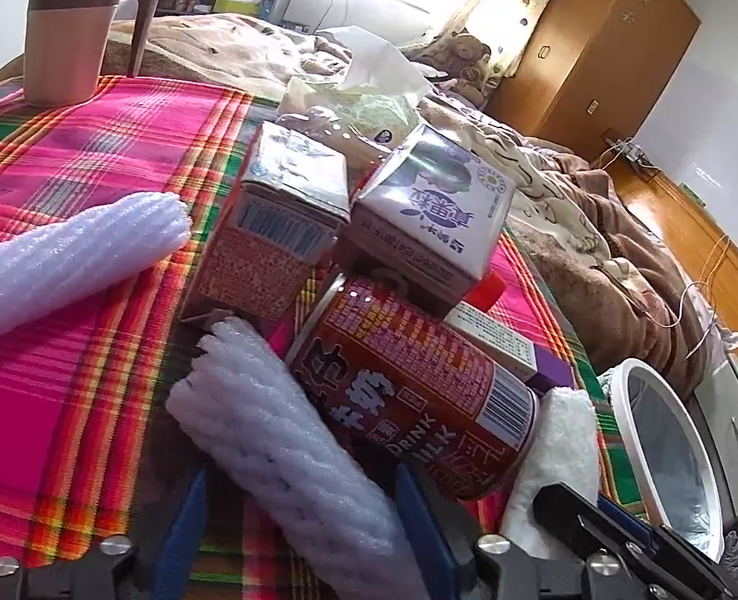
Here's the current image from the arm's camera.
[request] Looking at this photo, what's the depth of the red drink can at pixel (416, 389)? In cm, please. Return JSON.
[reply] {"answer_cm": 11.6}
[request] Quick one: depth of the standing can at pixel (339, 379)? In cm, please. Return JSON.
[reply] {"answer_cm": null}
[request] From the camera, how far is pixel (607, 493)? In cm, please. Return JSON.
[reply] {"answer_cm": 19.2}
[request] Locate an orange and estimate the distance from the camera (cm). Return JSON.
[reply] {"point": null, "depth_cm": null}
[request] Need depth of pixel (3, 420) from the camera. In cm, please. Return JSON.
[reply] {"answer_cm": 8.1}
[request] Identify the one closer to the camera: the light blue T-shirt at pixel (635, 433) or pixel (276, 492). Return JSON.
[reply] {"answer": null}
